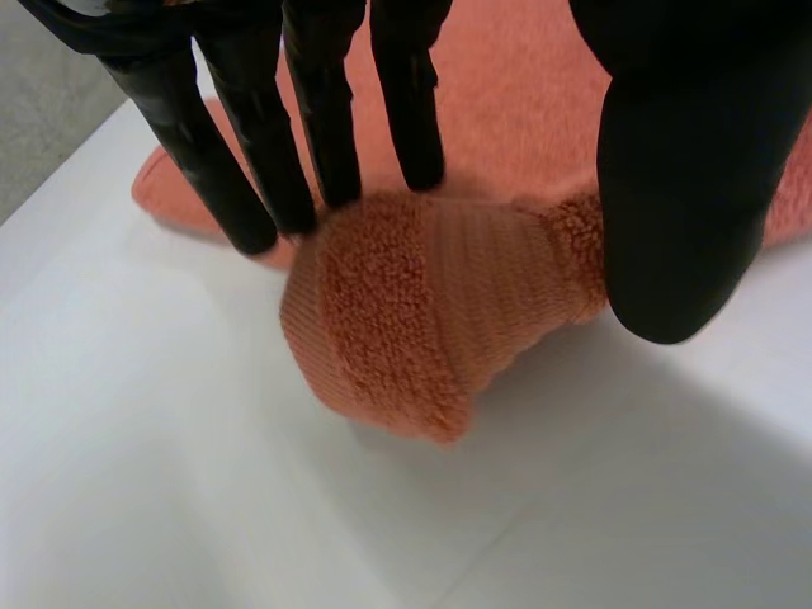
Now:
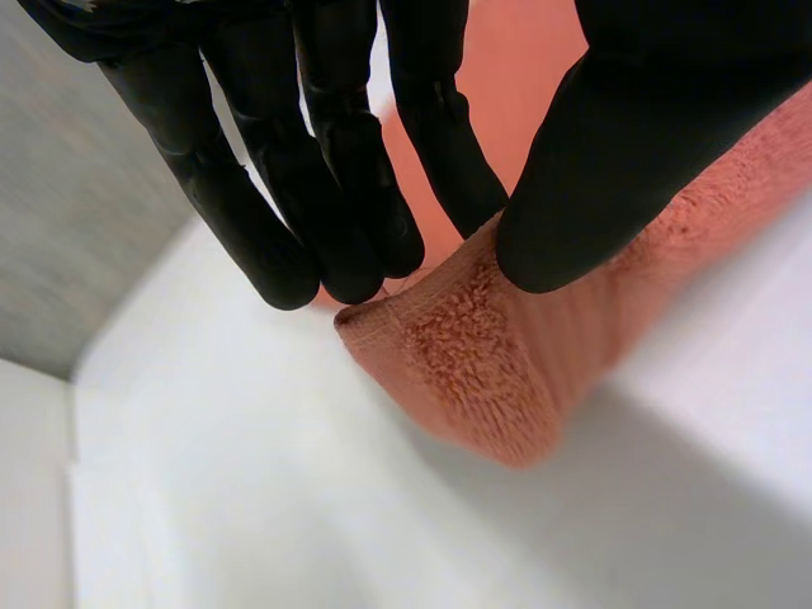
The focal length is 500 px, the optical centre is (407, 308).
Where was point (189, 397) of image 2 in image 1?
[30, 346]
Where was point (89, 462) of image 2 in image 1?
out of view
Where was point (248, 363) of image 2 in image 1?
[106, 304]
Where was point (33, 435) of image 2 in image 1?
out of view
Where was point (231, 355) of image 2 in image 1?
[89, 294]
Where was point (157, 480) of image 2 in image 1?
out of view
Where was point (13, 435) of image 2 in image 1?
out of view
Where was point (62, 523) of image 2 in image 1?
out of view
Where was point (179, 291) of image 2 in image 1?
[46, 217]
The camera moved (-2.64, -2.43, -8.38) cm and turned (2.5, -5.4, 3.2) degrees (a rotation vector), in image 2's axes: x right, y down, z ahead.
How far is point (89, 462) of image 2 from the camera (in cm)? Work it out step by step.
Match in image 1: out of view, so can't triangulate
Depth ≈ 47.8 cm
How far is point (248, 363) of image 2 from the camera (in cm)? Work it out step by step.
Match in image 1: (106, 304)
Lens distortion: small
Without the rotation = (106, 304) rotated by (-2.5, 5.4, -3.2) degrees = (167, 340)
Parallax in x = 167 - 248 = -81 px
Pixels from centre = 167 - 407 = -240 px
Depth = (focal length * move right - pixels from centre * move ahead) / parallax = (500 * (-2.64) - (-240) * (-8.38)) / (-81) = (-1320 - 2011.2) / (-81) = -3331.2 / (-81) = 41.1 cm
